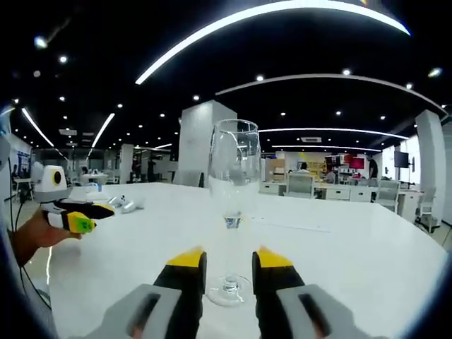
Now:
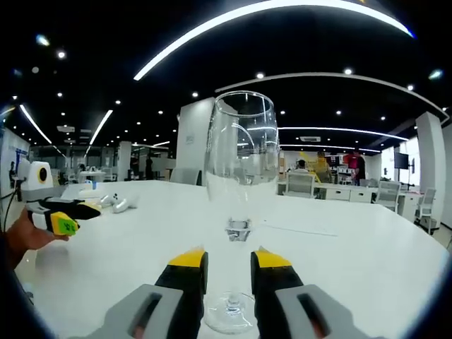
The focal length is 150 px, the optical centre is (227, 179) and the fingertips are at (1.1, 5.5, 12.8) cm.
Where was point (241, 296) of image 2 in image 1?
[237, 278]
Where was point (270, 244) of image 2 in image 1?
[270, 242]
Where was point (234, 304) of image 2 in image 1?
[231, 282]
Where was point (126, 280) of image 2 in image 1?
[133, 275]
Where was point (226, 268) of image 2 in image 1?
[225, 255]
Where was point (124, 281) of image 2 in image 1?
[131, 276]
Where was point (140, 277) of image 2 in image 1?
[144, 274]
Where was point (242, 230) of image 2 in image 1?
[235, 218]
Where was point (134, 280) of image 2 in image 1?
[138, 277]
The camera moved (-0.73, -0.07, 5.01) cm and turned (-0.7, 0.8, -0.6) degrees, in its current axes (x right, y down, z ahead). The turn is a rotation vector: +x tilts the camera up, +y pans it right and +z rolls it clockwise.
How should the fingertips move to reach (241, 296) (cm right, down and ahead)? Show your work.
In image 1: (237, 278)
Lens distortion: too large to triangulate
Estimated depth ≈ 16.0 cm
Right of the camera ≈ 1.9 cm
Down from the camera ≈ 16.3 cm
From the fingertips = (right, down, depth) − fingertips = (1.9, 16.3, 16.0) − (1.1, 5.5, 12.8) = (0.8, 10.8, 3.2) cm
Would the fingertips close on that exact spot? no
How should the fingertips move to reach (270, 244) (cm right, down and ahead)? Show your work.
In image 1: (270, 242)
Lens distortion: small
Without the rotation = (270, 242) rotated by (0.7, -0.8, 0.6) degrees = (267, 240)
Disparity in y = 240 − 244 = -4 px, too small to triangulate
Estimated depth ≈ 32.3 cm
Right of the camera ≈ 10.2 cm
Down from the camera ≈ 15.6 cm
From the fingertips = (right, down, depth) − fingertips = (10.2, 15.6, 32.3) − (1.1, 5.5, 12.8) = (9.1, 10.1, 19.5) cm
Would the fingertips close on that exact spot? no
